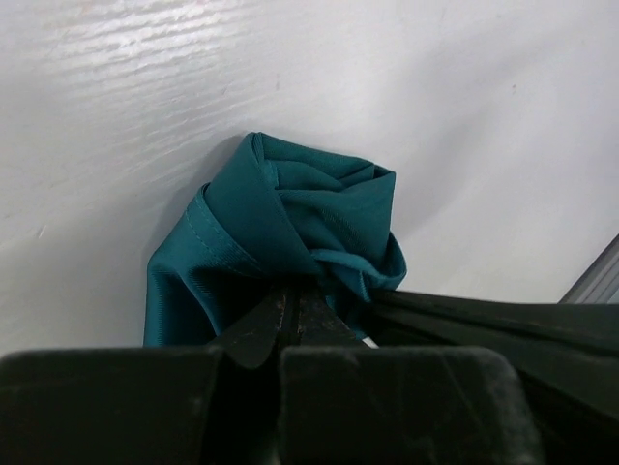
the surface at column 291, row 157 camera range: 0.14 meters
lens-to-surface at column 229, row 103 distance: 0.13 meters
the surface at column 526, row 44 camera range: 0.22 meters
camera range to the surface at column 350, row 235: 0.13 meters
